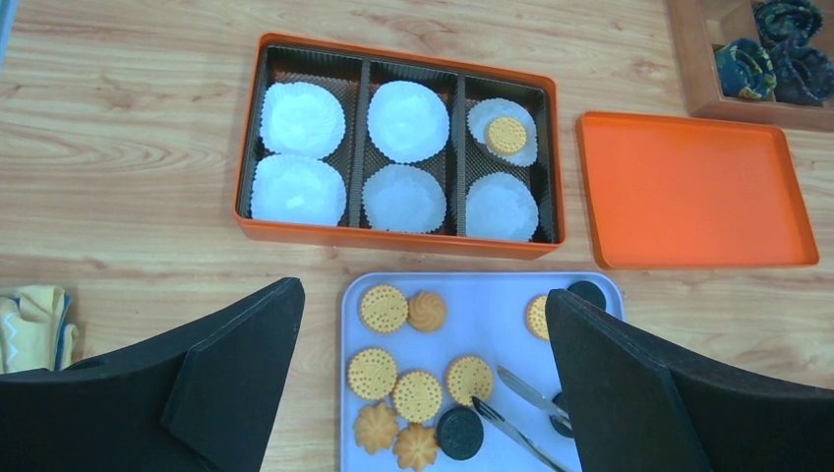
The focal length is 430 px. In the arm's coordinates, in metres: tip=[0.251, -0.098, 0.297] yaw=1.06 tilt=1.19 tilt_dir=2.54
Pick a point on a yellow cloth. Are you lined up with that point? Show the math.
Yellow cloth: pixel (32, 328)
Spot straight below the gripper: (364, 344)
Offset right in the image ≈ -0.259 m
Offset up in the image ≈ 0.000 m
Image right, in the arm's axes = (cos(yaw), sin(yaw)) = (cos(1.06), sin(1.06)) = (0.489, 0.872)
Image up, in the arm's axes = (-sin(yaw), cos(yaw)) = (-0.872, 0.489)
Move = offset right × image right + offset up × image up = -0.259 × (0.489, 0.872) + 0.000 × (-0.872, 0.489) = (-0.127, -0.226) m
New position = tip + move = (0.251, -0.098) + (-0.127, -0.226) = (0.124, -0.324) m
Length of the move = √((-0.127)² + (-0.226)²) = 0.259 m
Lined up (within 0.02 m)? 0.259 ≥ 0.02, so no
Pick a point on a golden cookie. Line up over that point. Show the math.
Golden cookie: pixel (372, 366)
Spot straight below the gripper: (364, 344)
Offset right in the image ≈ 0.008 m
Offset up in the image ≈ -0.021 m
Image right, in the arm's axes = (cos(yaw), sin(yaw)) = (cos(1.06), sin(1.06)) = (0.489, 0.872)
Image up, in the arm's axes = (-sin(yaw), cos(yaw)) = (-0.872, 0.489)
Move = offset right × image right + offset up × image up = 0.008 × (0.489, 0.872) + (-0.021) × (-0.872, 0.489) = (0.022, -0.003) m
New position = tip + move = (0.251, -0.098) + (0.022, -0.003) = (0.273, -0.101) m
Length of the move = √(0.022² + (-0.003)²) = 0.022 m
Lined up to begin with (within 0.02 m)? 0.022 ≥ 0.02, so no
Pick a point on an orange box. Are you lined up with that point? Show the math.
Orange box: pixel (348, 68)
Spot straight below the gripper: (364, 344)
Offset right in the image ≈ -0.036 m
Offset up in the image ≈ 0.283 m
Image right, in the arm's axes = (cos(yaw), sin(yaw)) = (cos(1.06), sin(1.06)) = (0.489, 0.872)
Image up, in the arm's axes = (-sin(yaw), cos(yaw)) = (-0.872, 0.489)
Move = offset right × image right + offset up × image up = -0.036 × (0.489, 0.872) + 0.283 × (-0.872, 0.489) = (-0.264, 0.107) m
New position = tip + move = (0.251, -0.098) + (-0.264, 0.107) = (-0.013, 0.009) m
Length of the move = √((-0.264)² + 0.107²) = 0.285 m
Lined up (within 0.02 m)? 0.285 ≥ 0.02, so no
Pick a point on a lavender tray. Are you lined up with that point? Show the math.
Lavender tray: pixel (488, 297)
Spot straight below the gripper: (364, 344)
Offset right in the image ≈ 0.128 m
Offset up in the image ≈ 0.052 m
Image right, in the arm's axes = (cos(yaw), sin(yaw)) = (cos(1.06), sin(1.06)) = (0.489, 0.872)
Image up, in the arm's axes = (-sin(yaw), cos(yaw)) = (-0.872, 0.489)
Move = offset right × image right + offset up × image up = 0.128 × (0.489, 0.872) + 0.052 × (-0.872, 0.489) = (0.017, 0.137) m
New position = tip + move = (0.251, -0.098) + (0.017, 0.137) = (0.268, 0.039) m
Length of the move = √(0.017² + 0.137²) = 0.138 m
Lined up (within 0.02 m)? 0.138 ≥ 0.02, so no
